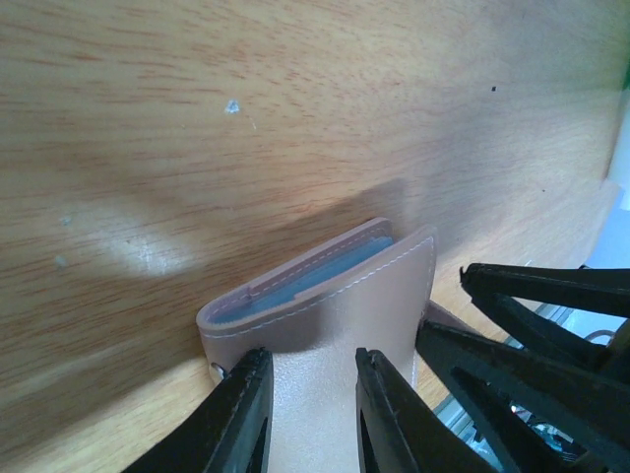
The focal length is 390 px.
[INFO] camera depth of the spot at pixel column 263, row 80: 8.4 centimetres.
[INFO] the spot at pixel column 254, row 92 camera distance: 8.3 centimetres.
[INFO] the spot at pixel column 506, row 238 camera range: 24.7 centimetres.
